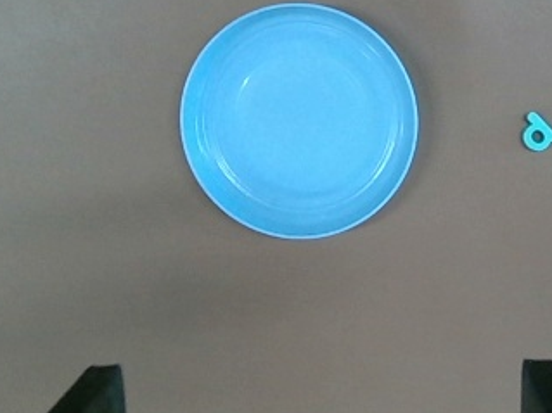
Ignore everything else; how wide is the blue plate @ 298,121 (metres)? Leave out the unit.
0.197
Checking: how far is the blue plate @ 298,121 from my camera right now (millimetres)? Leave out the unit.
575
